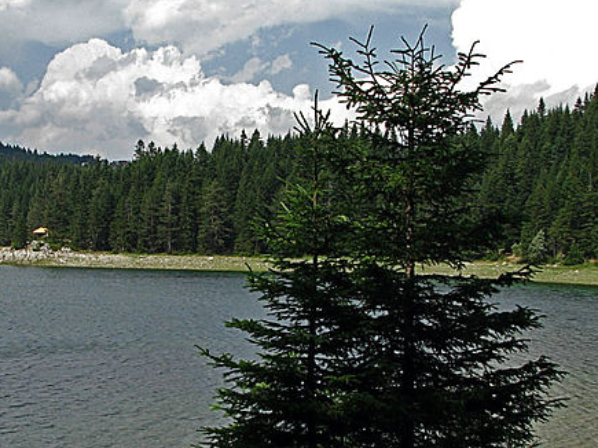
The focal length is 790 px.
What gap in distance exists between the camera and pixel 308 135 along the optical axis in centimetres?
1141

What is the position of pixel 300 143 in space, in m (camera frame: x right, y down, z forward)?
(0.00, -1.10, 11.35)

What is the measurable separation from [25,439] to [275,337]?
17.2 meters

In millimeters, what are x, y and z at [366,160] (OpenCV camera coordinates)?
(887, -841, 11121)

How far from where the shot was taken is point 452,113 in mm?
11075

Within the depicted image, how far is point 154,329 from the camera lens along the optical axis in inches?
2022

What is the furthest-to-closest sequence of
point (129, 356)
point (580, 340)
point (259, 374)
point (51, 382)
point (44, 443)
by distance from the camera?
point (580, 340) > point (129, 356) > point (51, 382) > point (44, 443) > point (259, 374)

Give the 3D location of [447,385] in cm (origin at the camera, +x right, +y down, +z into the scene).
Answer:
(195, 216, 1063)

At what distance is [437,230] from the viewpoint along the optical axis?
35.5 ft

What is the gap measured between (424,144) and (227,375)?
4.11 metres

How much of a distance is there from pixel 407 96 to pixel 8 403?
77.2ft

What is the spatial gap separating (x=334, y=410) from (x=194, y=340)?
37615mm

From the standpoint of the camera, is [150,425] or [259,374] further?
[150,425]

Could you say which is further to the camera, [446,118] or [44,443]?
[44,443]

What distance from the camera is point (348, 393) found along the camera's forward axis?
10027 millimetres

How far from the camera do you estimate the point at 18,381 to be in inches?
1307

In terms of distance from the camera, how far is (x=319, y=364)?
10720mm

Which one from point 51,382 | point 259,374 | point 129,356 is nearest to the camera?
point 259,374

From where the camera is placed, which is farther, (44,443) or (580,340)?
(580,340)

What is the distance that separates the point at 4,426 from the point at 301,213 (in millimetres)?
19086

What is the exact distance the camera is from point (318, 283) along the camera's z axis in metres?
10.7

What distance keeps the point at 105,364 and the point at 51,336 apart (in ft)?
35.3

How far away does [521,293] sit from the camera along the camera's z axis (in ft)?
266
